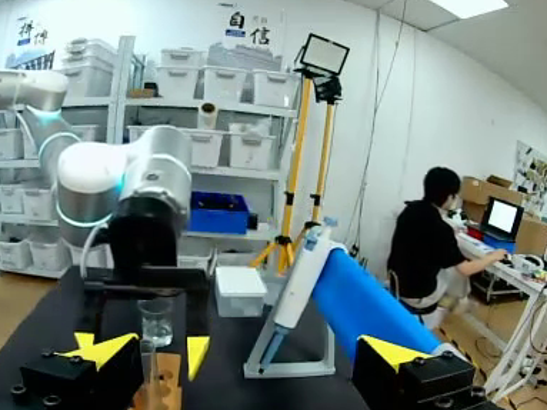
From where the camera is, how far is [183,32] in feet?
6.911

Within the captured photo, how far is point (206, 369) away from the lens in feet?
1.491

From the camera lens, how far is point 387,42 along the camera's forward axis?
97.20 inches

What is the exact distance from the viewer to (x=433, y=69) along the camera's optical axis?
2.625m

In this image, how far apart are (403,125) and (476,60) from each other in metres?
1.545

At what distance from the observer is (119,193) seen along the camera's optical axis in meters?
0.406

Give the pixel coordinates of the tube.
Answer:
[152,366]

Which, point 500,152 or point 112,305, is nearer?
point 112,305

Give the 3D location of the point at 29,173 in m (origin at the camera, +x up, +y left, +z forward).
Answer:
(0.331, 2.068, 1.950)

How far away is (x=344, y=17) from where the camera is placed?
234.3 centimetres

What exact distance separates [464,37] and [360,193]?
2072mm

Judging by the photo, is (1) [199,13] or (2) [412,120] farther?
(2) [412,120]

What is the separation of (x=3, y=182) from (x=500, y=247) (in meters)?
3.898

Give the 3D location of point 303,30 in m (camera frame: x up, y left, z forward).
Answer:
(1.518, -0.283, 2.303)

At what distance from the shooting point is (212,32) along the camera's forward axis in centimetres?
215.7

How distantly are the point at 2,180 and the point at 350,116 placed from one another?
3205mm

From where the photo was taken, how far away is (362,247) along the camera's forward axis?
9.287ft

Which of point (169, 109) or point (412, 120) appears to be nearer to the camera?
point (169, 109)
